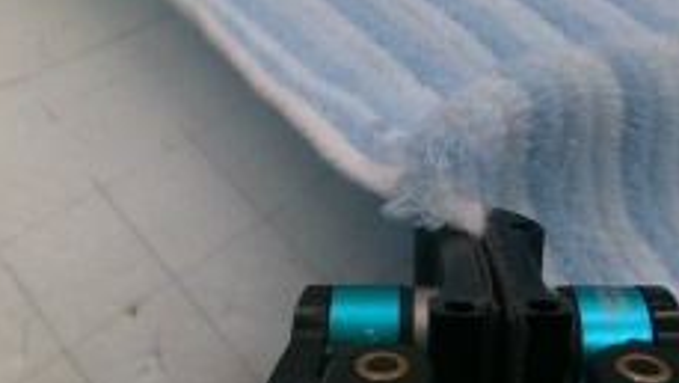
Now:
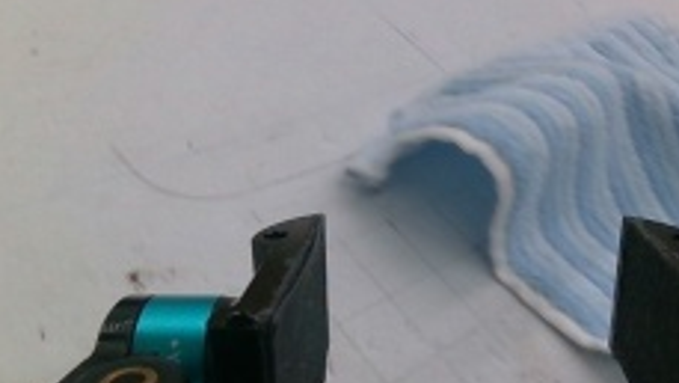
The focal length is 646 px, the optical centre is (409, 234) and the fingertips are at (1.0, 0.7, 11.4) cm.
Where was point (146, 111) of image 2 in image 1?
out of view
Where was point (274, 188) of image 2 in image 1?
[82, 61]
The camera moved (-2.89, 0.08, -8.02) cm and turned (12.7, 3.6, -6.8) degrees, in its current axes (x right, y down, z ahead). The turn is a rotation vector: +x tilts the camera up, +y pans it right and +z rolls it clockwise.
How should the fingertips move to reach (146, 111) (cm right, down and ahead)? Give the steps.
Match in image 1: out of view, so can't triangulate
Depth by eye ~ 22.5 cm
Right of the camera = (x - centre x) * depth / focal length = (146 - 409) * 22.5 / 646 = -9.2 cm
Down from the camera = (y - centre y) * depth / focal length = (111 - 234) * 22.5 / 646 = -4.3 cm
From the fingertips = (right, down, depth) - fingertips = (-9.2, -4.3, 22.5) - (1.0, 0.7, 11.4) = (-10.2, -5.0, 11.1) cm
Would closing now pinch that exact spot? no
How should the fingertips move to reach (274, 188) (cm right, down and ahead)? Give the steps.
Match in image 1: (82, 61)
Lens distortion: small
With the camera's turn undone = (82, 61) rotated by (-12.7, -3.6, 6.8) degrees = (58, 166)
Shift in x = 58 - 274 = -216 px
Pixels from centre = 58 - 409 = -351 px
Depth = (focal length * move right - pixels from centre * move ahead) / shift = (646 * (-2.89) - (-351) * (-8.02)) / (-216) = (-1866.94 - 2815.02) / (-216) = -4681.96 / (-216) = 21.7 cm
Right of the camera = (x - centre x) * depth / focal length = (274 - 409) * 21.7 / 646 = -4.5 cm
Down from the camera = (y - centre y) * depth / focal length = (188 - 234) * 21.7 / 646 = -1.5 cm
From the fingertips = (right, down, depth) - fingertips = (-4.5, -1.5, 21.7) - (1.0, 0.7, 11.4) = (-5.5, -2.2, 10.3) cm
Would closing now pinch that exact spot? no
